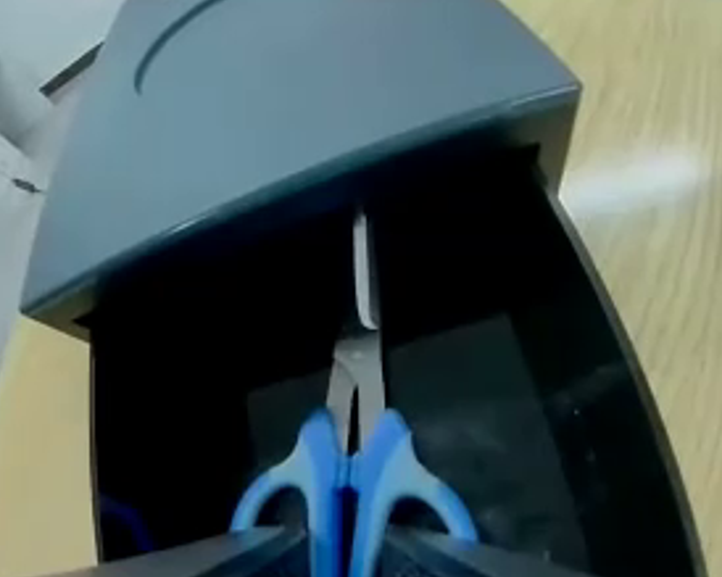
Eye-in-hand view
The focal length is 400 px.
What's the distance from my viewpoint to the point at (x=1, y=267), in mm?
1563 millimeters
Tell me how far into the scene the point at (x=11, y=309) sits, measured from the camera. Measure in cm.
139.9 centimeters
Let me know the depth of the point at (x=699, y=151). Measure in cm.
13.9 centimeters
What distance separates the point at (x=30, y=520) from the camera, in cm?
13.3 centimeters
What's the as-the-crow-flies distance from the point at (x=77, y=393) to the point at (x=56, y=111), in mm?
2982 millimeters
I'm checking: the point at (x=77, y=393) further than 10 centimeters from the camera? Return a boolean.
true
